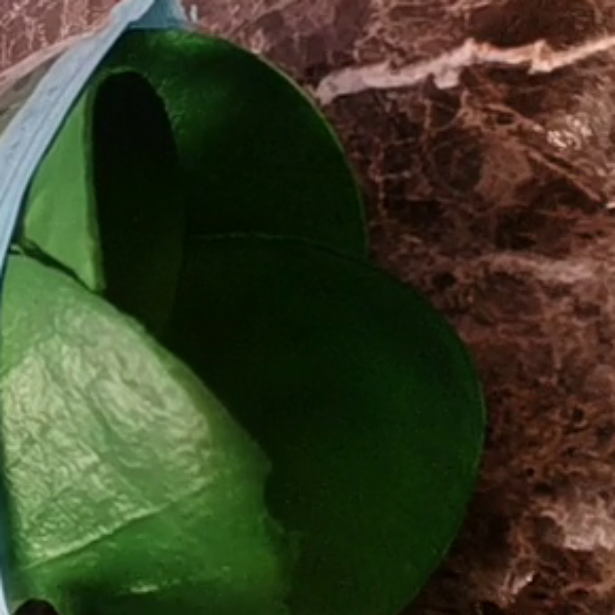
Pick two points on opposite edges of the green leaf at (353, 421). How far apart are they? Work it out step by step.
Actual size ≈ 5.5 cm
Edges: (261, 238), (430, 573)
Size in the image = √((430 - 261)² + (573 - 238)²) = 375 px
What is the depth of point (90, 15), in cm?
20.2
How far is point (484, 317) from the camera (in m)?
0.11
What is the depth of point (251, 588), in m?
0.08
